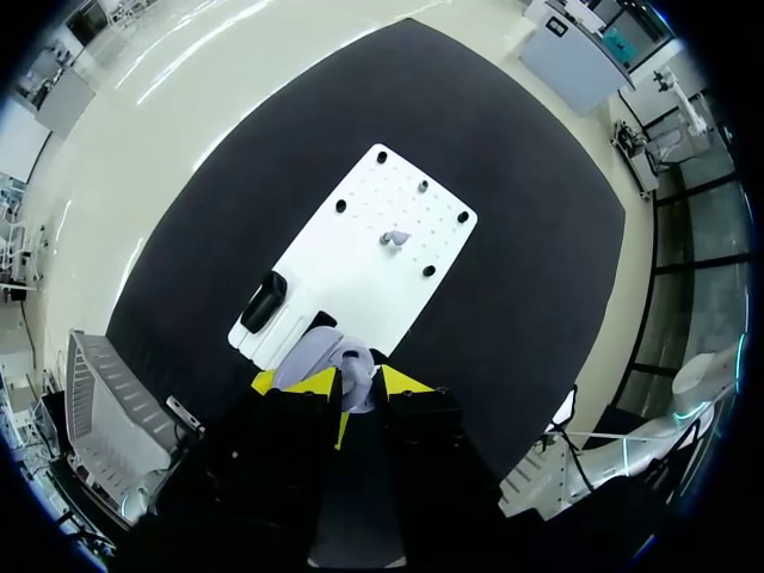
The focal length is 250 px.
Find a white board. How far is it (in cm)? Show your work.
Pixel: (370, 283)
Opposite edges: (297, 236), (412, 322)
Apparent size = sqrt((412 - 297)^2 + (322 - 236)^2) = 144 px
Physical size: about 15.6 cm
Distance = focal length * physical size / apparent size = 250 * 15.6 / 144 = 27.1 cm
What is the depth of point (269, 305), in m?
0.233
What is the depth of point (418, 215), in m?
0.280
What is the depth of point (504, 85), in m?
0.330
